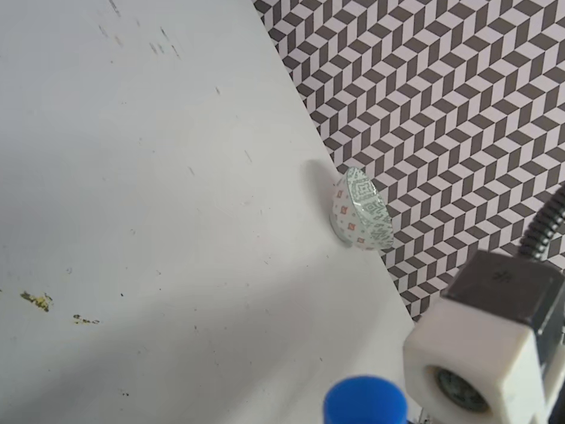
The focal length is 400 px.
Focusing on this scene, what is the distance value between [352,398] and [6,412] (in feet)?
0.676

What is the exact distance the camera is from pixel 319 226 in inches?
21.01

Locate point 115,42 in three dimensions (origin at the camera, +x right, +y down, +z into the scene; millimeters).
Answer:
(-140, -136, 386)

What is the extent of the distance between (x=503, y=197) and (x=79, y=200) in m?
0.581

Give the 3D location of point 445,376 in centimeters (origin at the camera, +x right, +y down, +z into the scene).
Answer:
(4.7, 4.4, 10.6)

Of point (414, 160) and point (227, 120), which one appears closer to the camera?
point (227, 120)

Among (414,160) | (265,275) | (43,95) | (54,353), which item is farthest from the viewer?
(414,160)

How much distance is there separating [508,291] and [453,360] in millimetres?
27

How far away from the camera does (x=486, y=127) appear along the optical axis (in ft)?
1.961

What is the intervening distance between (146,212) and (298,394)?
0.649 feet

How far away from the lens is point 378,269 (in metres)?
0.631

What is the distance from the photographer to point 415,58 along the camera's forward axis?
632 mm

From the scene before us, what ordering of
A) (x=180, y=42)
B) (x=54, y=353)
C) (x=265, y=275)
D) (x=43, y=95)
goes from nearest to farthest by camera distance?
(x=54, y=353)
(x=43, y=95)
(x=265, y=275)
(x=180, y=42)

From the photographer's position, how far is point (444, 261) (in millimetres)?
664

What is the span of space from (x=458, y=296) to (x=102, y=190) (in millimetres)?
262

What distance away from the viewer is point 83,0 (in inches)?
14.94

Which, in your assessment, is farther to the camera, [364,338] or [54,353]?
[364,338]

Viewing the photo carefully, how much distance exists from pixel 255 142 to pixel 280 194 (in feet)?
0.213

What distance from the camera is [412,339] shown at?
110 mm

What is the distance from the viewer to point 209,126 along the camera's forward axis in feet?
1.444

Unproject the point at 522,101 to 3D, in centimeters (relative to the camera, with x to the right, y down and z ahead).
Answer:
(36.2, -15.5, 56.7)

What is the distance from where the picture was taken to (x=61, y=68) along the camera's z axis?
32.8 cm

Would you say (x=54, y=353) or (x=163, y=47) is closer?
(x=54, y=353)
